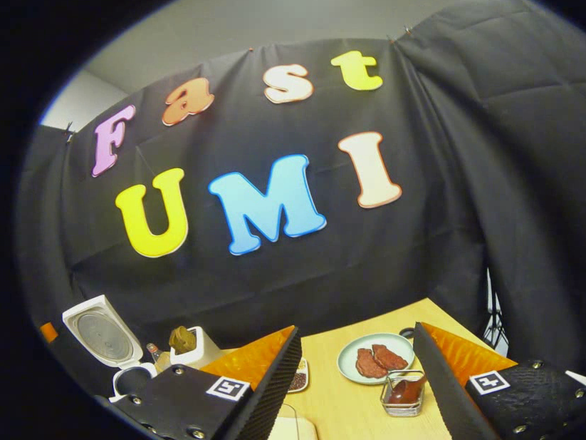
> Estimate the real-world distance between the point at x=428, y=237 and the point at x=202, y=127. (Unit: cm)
Approx. 94.7 cm.
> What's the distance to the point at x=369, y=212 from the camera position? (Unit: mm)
Approx. 730 mm.
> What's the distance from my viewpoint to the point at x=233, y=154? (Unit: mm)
Approx. 723 mm.
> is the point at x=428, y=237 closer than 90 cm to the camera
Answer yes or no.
Yes.
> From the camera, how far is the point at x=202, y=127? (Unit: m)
Approx. 0.718 m.
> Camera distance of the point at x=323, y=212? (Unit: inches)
Approx. 28.7 in.
